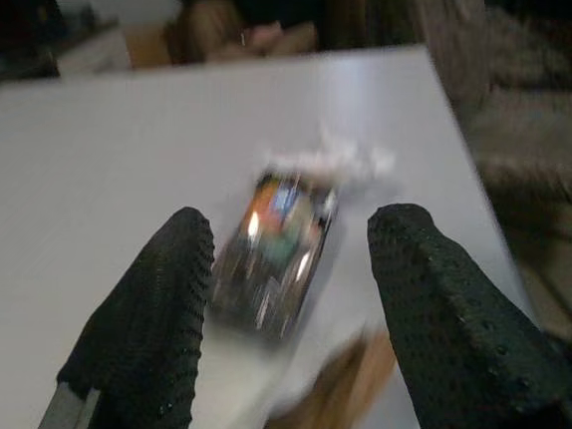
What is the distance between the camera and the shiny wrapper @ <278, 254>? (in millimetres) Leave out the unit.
229
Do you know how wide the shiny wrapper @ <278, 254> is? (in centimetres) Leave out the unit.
5.1
